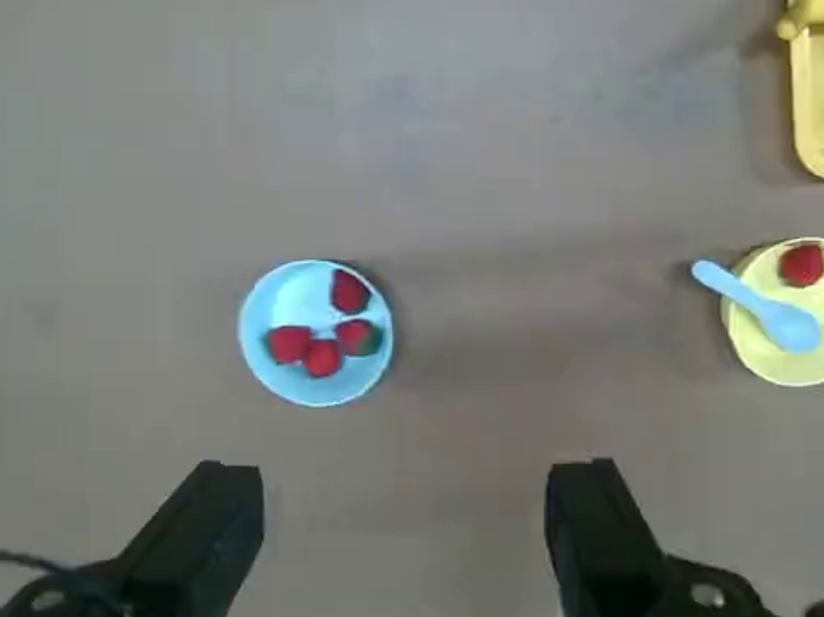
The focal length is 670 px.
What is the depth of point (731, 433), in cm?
58.3
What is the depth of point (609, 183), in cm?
54.6
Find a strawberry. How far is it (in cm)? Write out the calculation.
Pixel: (802, 265)
Opposite edges: (802, 243), (802, 287)
Size in pixels = 287 − 243 = 44 px
Physical size ≈ 3.6 cm
Depth = focal length × physical size ÷ size in pixels = 670 × 3.6 ÷ 44 = 54.8 cm
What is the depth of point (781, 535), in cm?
60.0
